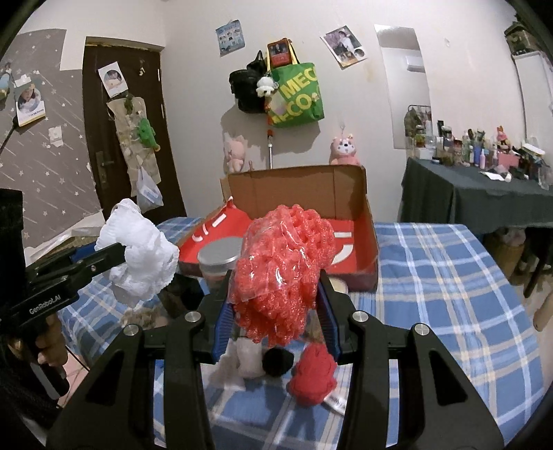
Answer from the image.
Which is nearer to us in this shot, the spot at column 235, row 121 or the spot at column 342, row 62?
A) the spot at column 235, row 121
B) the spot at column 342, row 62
B) the spot at column 342, row 62
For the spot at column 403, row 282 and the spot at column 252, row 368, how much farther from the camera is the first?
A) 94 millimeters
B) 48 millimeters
A) 94 millimeters
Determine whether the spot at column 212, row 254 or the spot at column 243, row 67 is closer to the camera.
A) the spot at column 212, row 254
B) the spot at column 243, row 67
A) the spot at column 212, row 254
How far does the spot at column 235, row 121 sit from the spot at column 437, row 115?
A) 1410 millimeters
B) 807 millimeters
A) 1410 millimeters
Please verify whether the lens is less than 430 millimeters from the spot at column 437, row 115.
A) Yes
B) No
B) No
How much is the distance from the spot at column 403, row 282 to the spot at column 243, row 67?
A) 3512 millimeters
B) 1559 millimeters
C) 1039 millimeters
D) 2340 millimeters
B) 1559 millimeters
